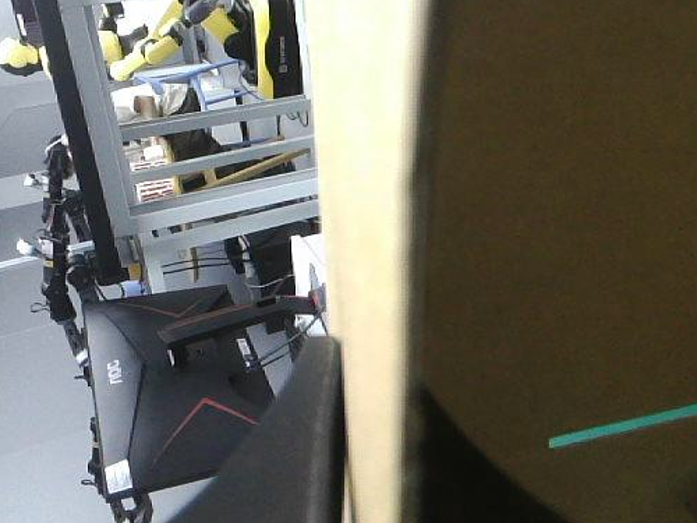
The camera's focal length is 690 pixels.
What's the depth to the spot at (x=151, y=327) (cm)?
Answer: 217.7 centimetres, roughly.
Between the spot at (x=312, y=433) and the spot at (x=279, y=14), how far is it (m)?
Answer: I get 3.742 metres.
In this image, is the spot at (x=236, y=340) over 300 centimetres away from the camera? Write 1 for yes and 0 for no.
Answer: 0
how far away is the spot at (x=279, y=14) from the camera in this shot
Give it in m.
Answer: About 3.565 metres from the camera.
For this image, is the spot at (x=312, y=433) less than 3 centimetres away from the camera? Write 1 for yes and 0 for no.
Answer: 0
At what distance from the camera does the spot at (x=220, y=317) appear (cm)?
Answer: The spot at (x=220, y=317) sits about 208.7 centimetres away.
